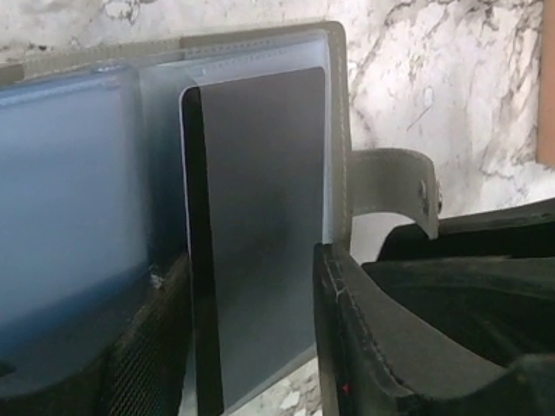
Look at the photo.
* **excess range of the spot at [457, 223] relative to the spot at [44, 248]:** 66 mm
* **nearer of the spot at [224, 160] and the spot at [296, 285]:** the spot at [224, 160]
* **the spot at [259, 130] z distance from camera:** 142 mm
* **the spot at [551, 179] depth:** 330 mm
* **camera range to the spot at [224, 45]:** 139 mm
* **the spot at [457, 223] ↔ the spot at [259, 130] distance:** 65 mm
